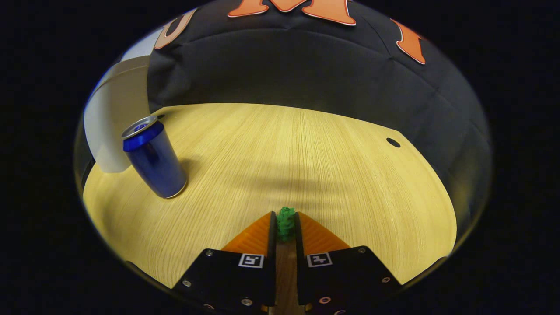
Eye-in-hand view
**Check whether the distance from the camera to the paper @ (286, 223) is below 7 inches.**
Yep

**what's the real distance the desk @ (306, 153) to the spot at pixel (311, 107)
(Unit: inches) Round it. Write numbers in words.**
Ten inches

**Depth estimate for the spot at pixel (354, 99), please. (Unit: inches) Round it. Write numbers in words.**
Fourteen inches

